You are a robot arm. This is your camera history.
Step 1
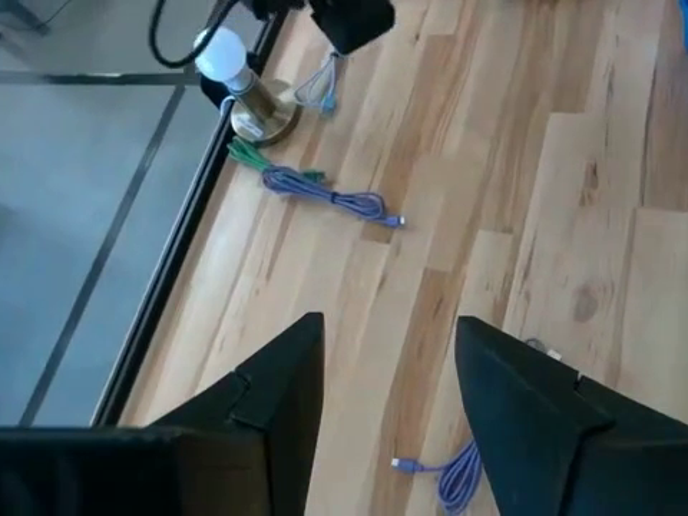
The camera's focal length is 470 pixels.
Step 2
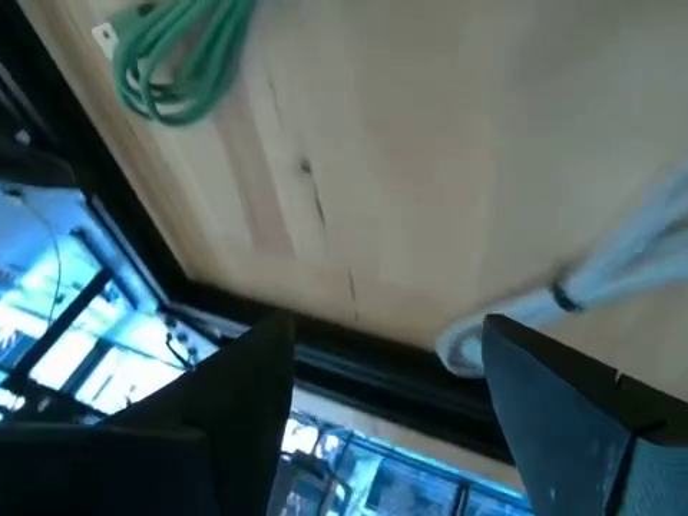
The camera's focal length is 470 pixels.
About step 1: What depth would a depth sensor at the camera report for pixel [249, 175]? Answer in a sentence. The camera is 62.4 cm from pixel [249, 175].
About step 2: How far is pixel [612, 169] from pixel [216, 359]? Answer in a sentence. They're about 12.0 cm apart.
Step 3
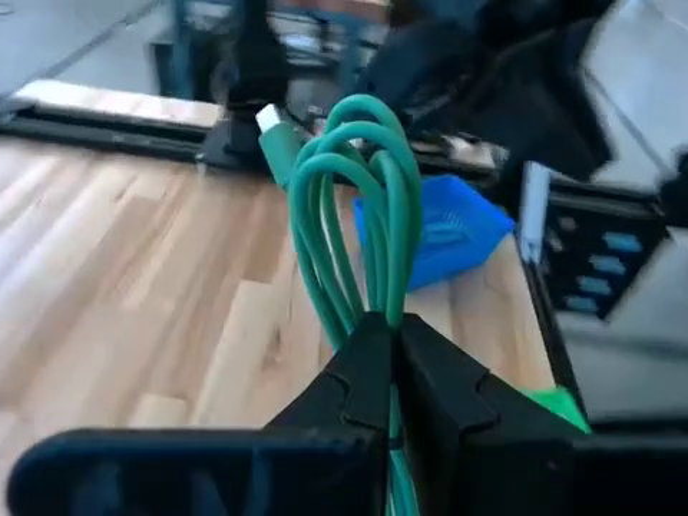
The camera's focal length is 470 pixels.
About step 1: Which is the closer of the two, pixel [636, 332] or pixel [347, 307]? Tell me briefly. Looks like pixel [636, 332].
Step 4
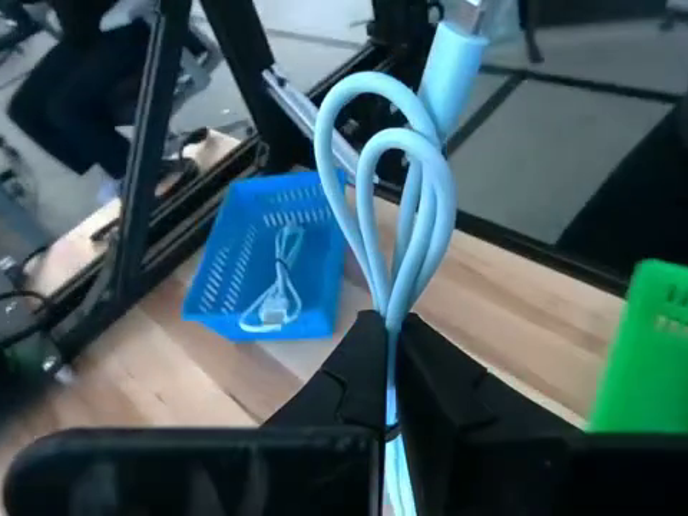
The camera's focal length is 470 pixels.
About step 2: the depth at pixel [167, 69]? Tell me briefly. Somewhere near 17.2 cm.
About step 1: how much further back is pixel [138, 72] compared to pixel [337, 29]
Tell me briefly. Around 200.5 cm, I think.
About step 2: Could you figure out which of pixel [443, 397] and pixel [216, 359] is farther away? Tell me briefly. pixel [443, 397]
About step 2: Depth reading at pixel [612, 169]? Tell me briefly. 13.2 cm, roughly.
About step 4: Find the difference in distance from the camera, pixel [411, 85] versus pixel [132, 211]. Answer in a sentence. Pixel [411, 85] is farther by 19.9 cm.
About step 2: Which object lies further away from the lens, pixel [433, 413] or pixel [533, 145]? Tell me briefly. Pixel [433, 413].
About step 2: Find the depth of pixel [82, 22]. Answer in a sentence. It's roughly 17.4 cm from the lens.
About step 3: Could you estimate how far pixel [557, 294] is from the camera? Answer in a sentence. Pixel [557, 294] sits about 72.8 cm away.
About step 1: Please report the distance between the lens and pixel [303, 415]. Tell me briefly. Close to 8.0 cm.
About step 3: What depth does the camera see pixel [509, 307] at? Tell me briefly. 50.6 cm.
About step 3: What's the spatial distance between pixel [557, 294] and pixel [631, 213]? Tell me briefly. Close to 16.3 cm.
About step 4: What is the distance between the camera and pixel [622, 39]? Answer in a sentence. Its depth is about 202.3 cm.
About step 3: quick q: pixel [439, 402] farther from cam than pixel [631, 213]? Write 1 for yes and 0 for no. 0
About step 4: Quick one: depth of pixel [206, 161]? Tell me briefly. Maybe 57.5 cm.
